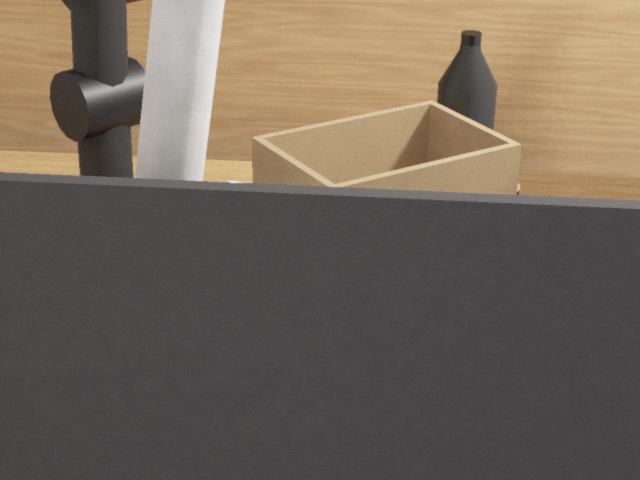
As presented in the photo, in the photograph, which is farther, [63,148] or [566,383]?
[63,148]

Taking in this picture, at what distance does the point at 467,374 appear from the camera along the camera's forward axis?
125.5 cm

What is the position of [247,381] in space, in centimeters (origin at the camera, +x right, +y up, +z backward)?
(-7.4, -14.5, -127.8)

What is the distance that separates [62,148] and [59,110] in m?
0.44

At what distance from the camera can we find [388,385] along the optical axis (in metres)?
1.27

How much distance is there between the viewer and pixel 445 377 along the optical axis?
1.26m

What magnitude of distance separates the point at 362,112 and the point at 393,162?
0.45m

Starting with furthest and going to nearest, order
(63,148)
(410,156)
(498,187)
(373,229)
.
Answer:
(63,148) > (410,156) > (498,187) > (373,229)

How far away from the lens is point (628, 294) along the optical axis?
3.947 ft

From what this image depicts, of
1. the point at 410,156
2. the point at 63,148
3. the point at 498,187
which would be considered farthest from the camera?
the point at 63,148

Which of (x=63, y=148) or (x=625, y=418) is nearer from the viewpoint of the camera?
(x=625, y=418)

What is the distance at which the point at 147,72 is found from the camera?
1.32m

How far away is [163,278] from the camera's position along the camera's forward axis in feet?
4.04

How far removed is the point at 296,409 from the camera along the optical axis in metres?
1.29

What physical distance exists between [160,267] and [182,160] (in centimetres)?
16.2

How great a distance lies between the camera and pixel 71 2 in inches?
70.96

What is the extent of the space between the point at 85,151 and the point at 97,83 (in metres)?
0.12

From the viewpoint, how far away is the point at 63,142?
2310mm

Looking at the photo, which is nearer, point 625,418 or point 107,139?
point 625,418

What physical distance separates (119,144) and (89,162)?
0.05 metres

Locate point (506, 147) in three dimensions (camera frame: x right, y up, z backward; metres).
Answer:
(0.247, 0.123, -1.653)

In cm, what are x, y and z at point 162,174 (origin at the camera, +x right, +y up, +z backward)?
(-17.0, 7.1, -134.6)

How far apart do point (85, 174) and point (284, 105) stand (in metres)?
0.47
